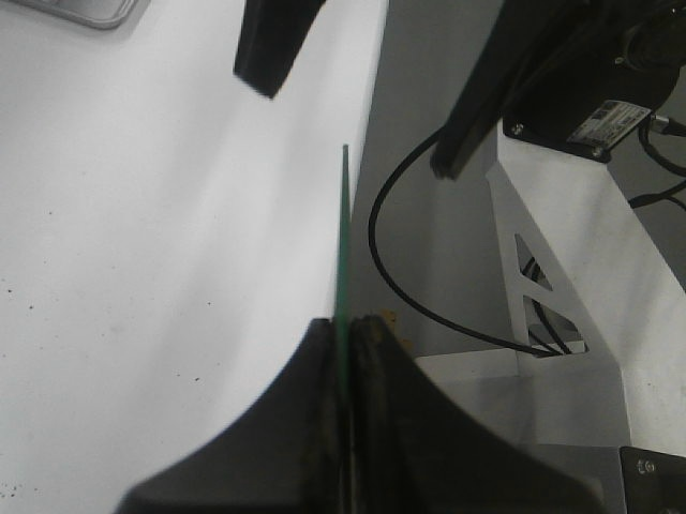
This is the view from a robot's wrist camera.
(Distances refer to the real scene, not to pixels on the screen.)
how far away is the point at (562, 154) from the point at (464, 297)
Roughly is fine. Approx. 790 mm
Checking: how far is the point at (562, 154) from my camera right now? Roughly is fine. Approx. 429 mm
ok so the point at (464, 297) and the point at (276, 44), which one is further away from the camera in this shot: The point at (464, 297)
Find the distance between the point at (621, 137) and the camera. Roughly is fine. Approx. 424 mm
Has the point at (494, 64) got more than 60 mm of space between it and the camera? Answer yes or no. Yes
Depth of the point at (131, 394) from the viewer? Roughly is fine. Approx. 260 mm
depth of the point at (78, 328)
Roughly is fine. Approx. 268 mm
